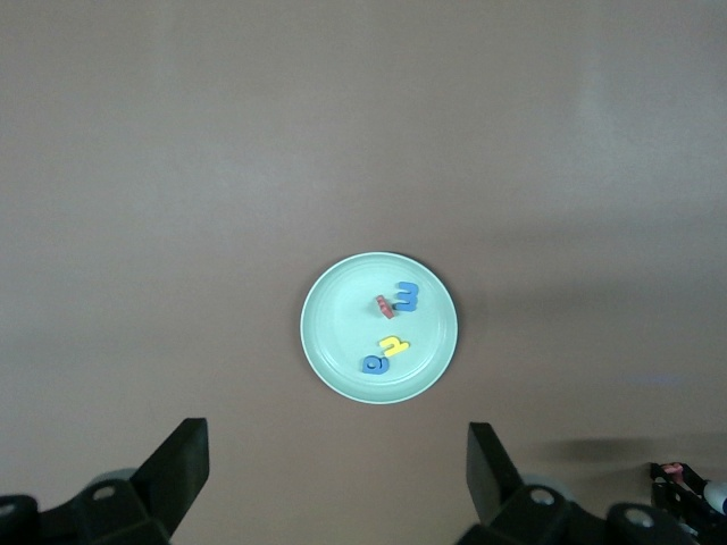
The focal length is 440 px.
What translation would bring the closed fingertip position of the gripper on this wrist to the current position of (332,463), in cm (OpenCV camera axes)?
(-3.9, 20.2, 45.7)

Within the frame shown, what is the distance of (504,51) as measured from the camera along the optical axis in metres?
0.527

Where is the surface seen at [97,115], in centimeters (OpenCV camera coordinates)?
(-34.8, -20.9, 56.2)

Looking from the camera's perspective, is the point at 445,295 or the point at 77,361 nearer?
the point at 445,295

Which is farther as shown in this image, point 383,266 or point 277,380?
point 277,380

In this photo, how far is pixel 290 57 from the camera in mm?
540

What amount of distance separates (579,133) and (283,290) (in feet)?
1.387

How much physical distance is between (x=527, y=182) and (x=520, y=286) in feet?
0.435

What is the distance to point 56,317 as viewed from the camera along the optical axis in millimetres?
607

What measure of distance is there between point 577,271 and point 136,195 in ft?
1.909

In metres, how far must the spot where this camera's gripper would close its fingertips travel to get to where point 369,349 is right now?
0.426

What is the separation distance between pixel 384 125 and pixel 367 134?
2.4 centimetres

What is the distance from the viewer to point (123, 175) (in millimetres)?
572

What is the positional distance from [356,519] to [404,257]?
387 mm

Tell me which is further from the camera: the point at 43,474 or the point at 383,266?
the point at 43,474

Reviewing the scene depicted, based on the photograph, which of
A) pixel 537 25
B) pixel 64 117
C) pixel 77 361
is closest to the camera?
pixel 537 25

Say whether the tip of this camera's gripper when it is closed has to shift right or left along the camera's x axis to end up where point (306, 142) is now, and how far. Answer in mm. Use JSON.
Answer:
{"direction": "left", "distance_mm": 67}

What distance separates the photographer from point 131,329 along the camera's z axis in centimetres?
60.5

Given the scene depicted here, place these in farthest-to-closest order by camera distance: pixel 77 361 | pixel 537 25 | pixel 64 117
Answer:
pixel 77 361, pixel 64 117, pixel 537 25

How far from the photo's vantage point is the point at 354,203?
564 millimetres

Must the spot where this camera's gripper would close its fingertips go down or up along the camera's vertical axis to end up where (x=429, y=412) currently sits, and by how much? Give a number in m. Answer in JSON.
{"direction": "down", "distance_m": 0.123}

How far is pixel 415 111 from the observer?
543mm

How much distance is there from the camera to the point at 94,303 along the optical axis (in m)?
0.602

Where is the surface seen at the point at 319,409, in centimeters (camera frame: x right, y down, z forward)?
(-6.6, 18.3, 61.0)

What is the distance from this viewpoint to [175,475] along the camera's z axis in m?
0.123

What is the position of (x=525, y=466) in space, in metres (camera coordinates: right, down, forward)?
(0.219, 0.262, 0.607)

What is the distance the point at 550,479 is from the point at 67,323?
707 millimetres
